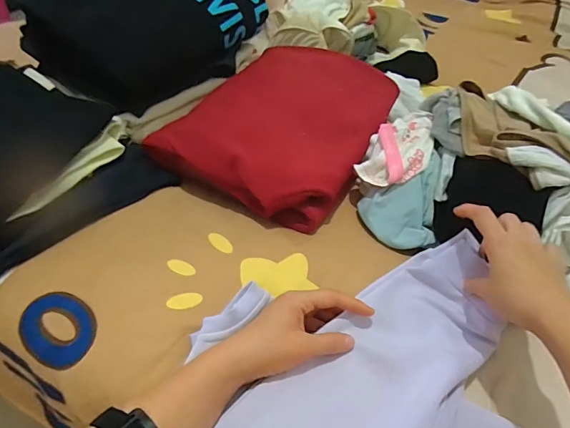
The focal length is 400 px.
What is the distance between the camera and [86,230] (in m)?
0.493

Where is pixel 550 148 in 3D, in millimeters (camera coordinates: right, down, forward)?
(289, -71, 441)

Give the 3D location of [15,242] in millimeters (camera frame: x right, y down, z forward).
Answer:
(-294, 31, 442)

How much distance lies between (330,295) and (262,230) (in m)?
0.145

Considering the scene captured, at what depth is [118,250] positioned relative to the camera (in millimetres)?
476

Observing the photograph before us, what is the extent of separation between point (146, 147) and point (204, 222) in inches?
5.42

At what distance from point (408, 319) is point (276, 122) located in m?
0.304

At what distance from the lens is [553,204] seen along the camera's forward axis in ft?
1.455

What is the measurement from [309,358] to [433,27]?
958 mm

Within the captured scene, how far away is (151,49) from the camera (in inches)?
28.92

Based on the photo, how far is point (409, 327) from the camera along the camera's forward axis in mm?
432

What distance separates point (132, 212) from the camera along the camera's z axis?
52.3 cm

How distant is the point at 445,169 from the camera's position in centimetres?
52.3

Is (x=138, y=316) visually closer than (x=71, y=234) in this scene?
Yes

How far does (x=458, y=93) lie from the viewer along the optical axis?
0.531 metres

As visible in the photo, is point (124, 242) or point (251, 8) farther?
point (251, 8)

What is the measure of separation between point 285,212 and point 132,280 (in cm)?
19.6

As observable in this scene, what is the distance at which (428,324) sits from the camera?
43.4 cm

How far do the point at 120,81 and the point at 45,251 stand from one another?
1.227 ft

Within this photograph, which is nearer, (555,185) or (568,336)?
(568,336)

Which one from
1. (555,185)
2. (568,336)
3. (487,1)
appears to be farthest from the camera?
(487,1)

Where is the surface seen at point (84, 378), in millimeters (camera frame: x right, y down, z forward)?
(-195, 160, 395)

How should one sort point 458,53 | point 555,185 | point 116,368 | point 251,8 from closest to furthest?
point 116,368, point 555,185, point 251,8, point 458,53
